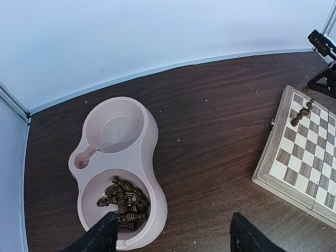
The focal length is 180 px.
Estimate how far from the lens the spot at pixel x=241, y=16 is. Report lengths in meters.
It's roughly 0.403 meters from the lens.
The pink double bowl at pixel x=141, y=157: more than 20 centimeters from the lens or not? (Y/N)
Y
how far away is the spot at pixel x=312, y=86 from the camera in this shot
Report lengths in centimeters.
Depth: 30.6 centimeters.
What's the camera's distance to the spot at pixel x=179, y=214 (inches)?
The spot at pixel x=179, y=214 sits about 11.4 inches away.
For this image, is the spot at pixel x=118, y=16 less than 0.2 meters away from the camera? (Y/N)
N
